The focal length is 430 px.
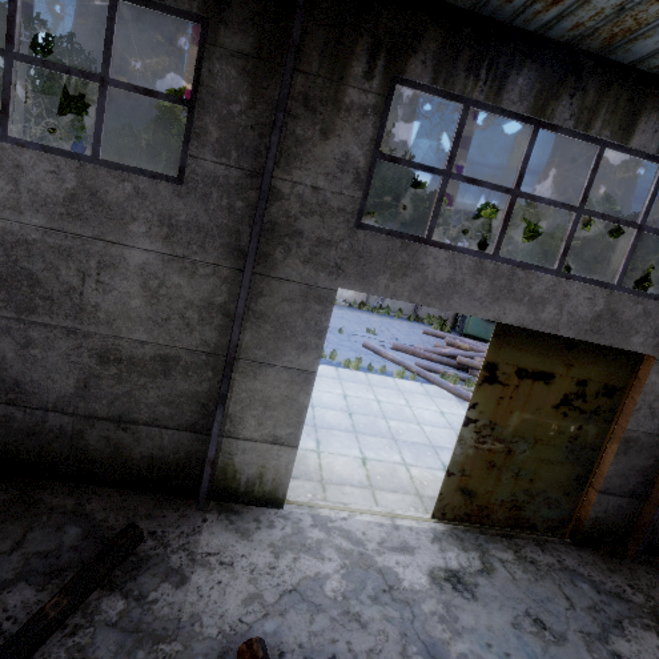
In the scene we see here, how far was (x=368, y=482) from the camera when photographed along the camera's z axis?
8834 millimetres

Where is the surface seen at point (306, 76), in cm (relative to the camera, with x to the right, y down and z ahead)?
(-30, -332, 533)

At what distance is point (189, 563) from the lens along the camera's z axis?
6.04 metres

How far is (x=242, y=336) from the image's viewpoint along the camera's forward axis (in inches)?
251

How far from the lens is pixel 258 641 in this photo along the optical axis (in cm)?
498

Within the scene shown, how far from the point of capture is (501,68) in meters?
5.53

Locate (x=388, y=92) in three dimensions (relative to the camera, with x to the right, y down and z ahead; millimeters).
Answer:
(795, -3233, 5544)

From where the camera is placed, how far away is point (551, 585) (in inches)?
286

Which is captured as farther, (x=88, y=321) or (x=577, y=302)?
(x=577, y=302)

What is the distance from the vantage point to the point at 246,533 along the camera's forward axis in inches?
266

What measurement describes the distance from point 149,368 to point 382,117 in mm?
4902

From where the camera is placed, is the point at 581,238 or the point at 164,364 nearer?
the point at 164,364

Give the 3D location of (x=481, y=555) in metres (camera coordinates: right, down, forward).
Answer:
(2.57, 3.80, 7.51)

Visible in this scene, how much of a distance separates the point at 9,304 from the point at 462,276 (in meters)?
6.45

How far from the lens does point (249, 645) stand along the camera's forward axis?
16.1 ft

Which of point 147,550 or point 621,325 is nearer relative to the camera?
point 147,550

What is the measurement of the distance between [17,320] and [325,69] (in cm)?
541

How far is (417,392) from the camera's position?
45.8 ft

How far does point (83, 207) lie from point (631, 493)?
10315 mm

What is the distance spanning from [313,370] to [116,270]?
3.16 metres

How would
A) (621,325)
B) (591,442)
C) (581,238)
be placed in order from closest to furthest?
(621,325), (591,442), (581,238)

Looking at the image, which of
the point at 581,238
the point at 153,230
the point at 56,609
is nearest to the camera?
the point at 56,609

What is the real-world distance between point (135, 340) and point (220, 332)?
121cm
